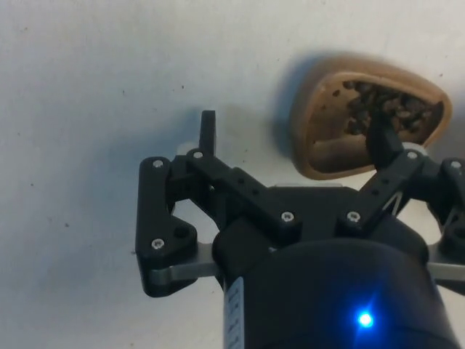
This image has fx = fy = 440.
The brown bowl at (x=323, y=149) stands 26 millimeters high.
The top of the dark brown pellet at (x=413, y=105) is 18 millimeters above the table.
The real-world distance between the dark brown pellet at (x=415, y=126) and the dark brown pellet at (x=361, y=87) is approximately 43 millimeters.
